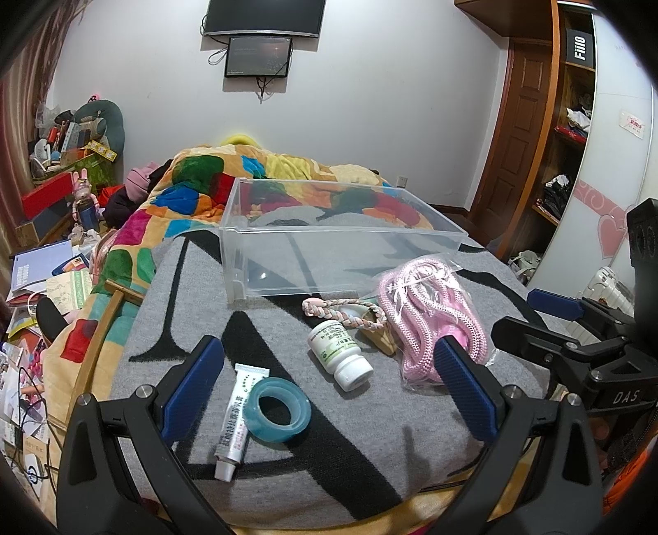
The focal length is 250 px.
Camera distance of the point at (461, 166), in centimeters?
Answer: roughly 205.4 cm
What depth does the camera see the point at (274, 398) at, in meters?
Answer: roughly 0.151 m
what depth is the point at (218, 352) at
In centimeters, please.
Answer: roughly 9.9 cm
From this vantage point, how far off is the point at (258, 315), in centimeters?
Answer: roughly 21.5 cm
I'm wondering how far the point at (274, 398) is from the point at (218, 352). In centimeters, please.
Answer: roughly 7.5 cm
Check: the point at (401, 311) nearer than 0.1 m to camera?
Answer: no
